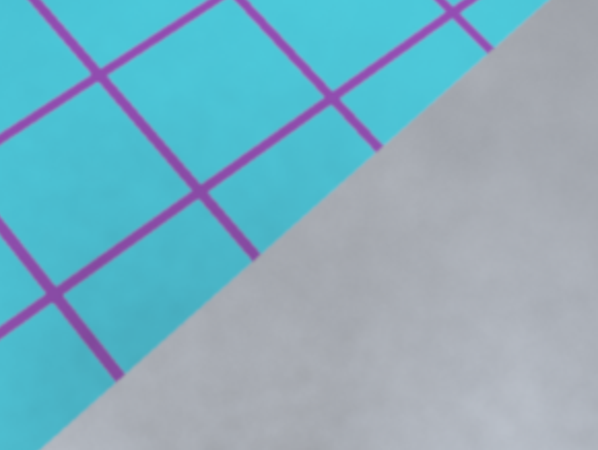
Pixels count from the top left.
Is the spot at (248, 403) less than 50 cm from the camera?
Yes
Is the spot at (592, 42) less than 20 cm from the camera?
No
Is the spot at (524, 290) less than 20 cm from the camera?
No
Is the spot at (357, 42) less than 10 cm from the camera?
No
